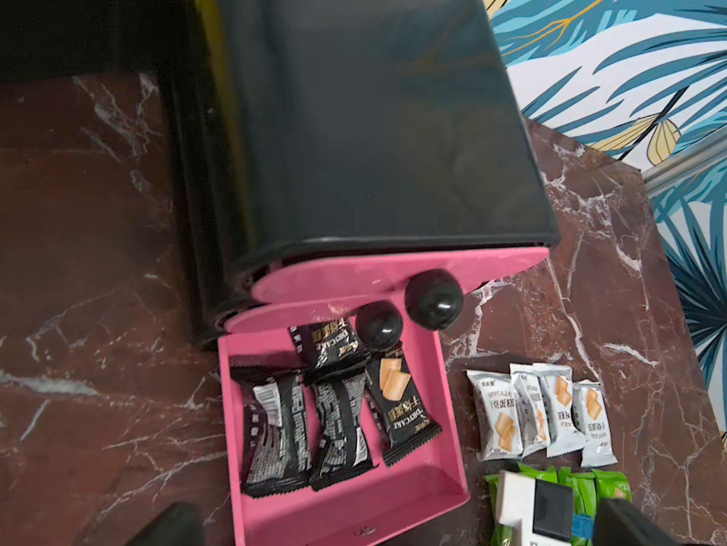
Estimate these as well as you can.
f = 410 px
### In this image, which is closer: the pulled-out pink drawer at (350, 523) or the point at (473, 281)?
The point at (473, 281)

### Depth reading at the point at (419, 518) (cm)?
Approx. 30.0 centimeters

### What is the depth value of the point at (95, 43) (cm)?
Approx. 29.6 centimeters

### In this picture, how far from the camera is the point at (93, 281) (cm)?
Approx. 28.5 centimeters

### Any idea how far the point at (495, 93) is from the point at (224, 185) (cm)?
Approx. 16.5 centimeters

